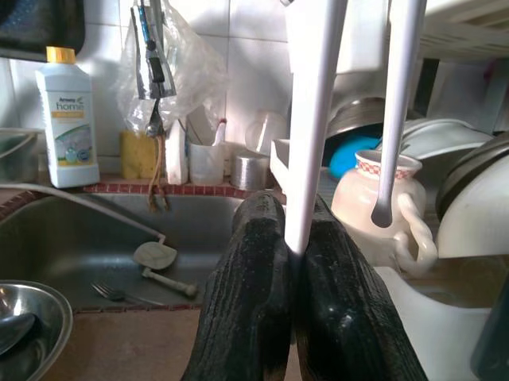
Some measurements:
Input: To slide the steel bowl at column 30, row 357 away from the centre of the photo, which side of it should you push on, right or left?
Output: right
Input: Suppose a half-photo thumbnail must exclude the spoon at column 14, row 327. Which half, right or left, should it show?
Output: right
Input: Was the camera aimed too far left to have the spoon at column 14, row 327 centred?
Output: no
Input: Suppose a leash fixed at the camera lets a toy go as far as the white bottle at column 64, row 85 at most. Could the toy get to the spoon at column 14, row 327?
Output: yes
